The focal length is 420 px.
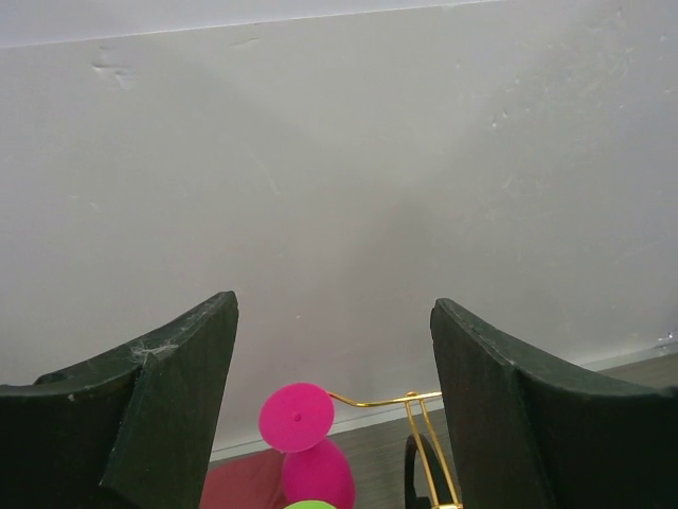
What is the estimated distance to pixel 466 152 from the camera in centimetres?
47.9

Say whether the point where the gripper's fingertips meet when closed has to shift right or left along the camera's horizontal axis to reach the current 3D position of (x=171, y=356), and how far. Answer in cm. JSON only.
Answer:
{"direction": "left", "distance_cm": 3.5}

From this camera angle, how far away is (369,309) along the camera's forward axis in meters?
0.576

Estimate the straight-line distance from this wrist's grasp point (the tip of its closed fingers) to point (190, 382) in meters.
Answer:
0.060

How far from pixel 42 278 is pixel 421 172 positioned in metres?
0.443

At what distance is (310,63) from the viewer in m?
0.399

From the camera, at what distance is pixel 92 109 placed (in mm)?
381

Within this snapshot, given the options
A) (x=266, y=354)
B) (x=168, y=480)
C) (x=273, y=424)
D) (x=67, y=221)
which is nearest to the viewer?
(x=168, y=480)

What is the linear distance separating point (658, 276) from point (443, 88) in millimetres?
505

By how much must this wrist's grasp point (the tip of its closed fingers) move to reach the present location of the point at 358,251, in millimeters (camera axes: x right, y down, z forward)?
(27, -23, 372)

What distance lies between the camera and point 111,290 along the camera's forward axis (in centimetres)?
48.2

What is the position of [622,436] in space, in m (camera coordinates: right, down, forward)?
(0.036, 0.023, 0.052)

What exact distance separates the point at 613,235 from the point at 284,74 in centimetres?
50.8

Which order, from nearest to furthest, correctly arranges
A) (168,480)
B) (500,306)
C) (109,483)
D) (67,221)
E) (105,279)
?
(109,483) → (168,480) → (67,221) → (105,279) → (500,306)

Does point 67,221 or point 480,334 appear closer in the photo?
point 480,334

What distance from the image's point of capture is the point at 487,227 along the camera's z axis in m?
0.541

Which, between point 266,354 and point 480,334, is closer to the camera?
point 480,334

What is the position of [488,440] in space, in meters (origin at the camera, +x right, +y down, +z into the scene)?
(0.034, 0.041, 0.093)

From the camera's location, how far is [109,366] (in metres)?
0.081

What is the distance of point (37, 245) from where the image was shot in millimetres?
437

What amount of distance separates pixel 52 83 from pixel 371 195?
1.072 feet

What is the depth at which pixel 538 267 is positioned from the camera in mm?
596

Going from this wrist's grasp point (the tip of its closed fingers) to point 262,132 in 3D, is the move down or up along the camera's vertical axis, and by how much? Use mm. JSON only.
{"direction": "up", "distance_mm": 144}

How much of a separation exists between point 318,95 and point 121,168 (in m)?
0.211

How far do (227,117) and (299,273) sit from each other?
20.4 cm

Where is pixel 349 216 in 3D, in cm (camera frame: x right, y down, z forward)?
(1.2, -4.7, 49.4)

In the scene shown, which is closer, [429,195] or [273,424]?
[273,424]
